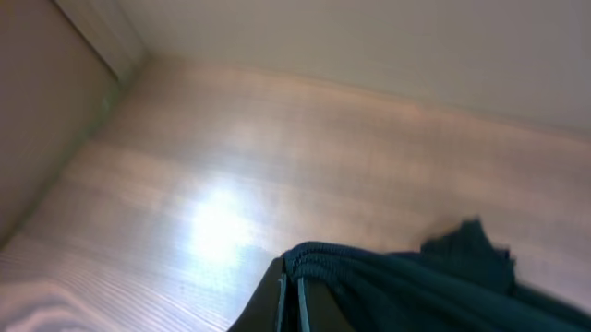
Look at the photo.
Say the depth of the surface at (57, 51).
Somewhere near 0.588 m.
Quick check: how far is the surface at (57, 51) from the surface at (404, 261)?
0.751 m
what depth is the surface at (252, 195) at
Its depth is about 0.563 m.
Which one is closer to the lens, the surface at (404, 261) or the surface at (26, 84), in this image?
The surface at (404, 261) is nearer the lens.
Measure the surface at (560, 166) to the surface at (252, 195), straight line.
I'd say 0.564 m.
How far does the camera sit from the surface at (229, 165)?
0.600 m, roughly.
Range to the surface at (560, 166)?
Somewhere near 0.535 m.
